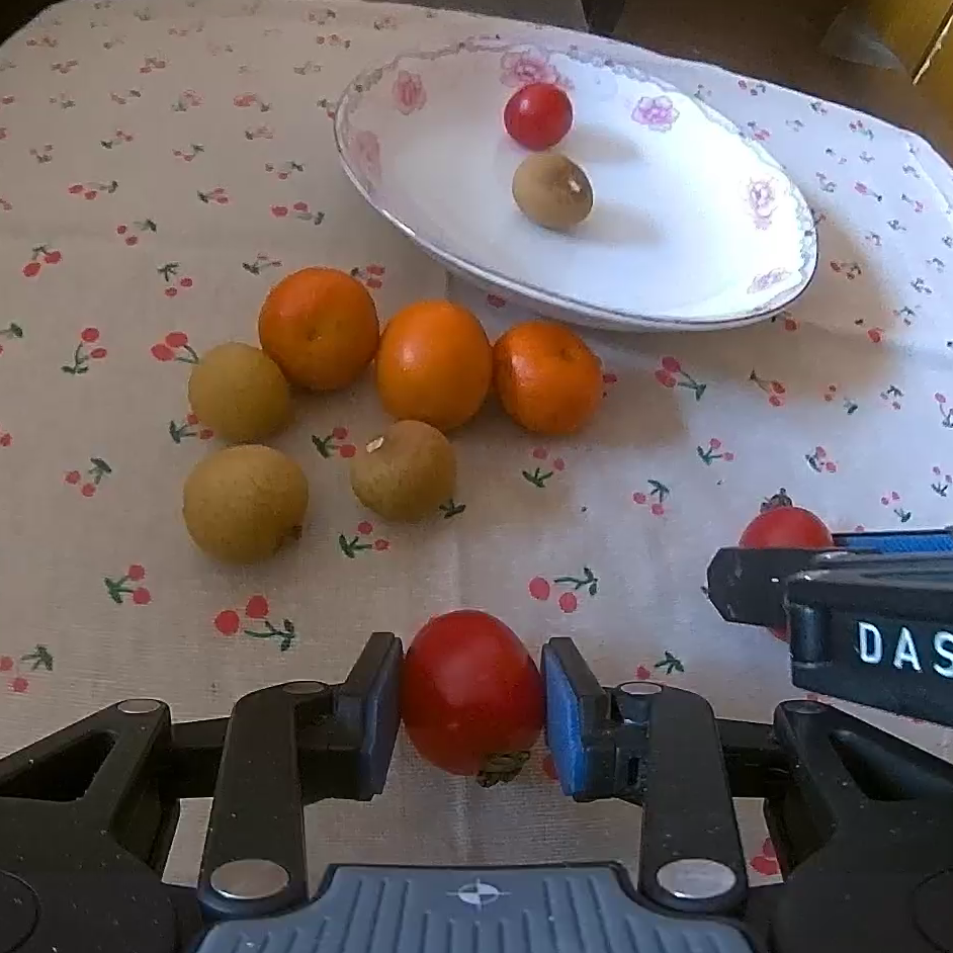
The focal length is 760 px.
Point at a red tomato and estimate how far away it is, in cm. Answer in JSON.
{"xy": [470, 688], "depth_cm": 13.6}
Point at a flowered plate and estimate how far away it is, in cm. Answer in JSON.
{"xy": [683, 273], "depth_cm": 26.5}
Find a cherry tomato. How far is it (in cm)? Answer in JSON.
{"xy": [538, 116], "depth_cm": 27.8}
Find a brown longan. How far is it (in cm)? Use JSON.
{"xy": [553, 192], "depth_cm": 24.8}
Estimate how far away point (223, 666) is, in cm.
16.5
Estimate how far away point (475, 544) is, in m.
0.197
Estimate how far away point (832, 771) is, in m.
0.076
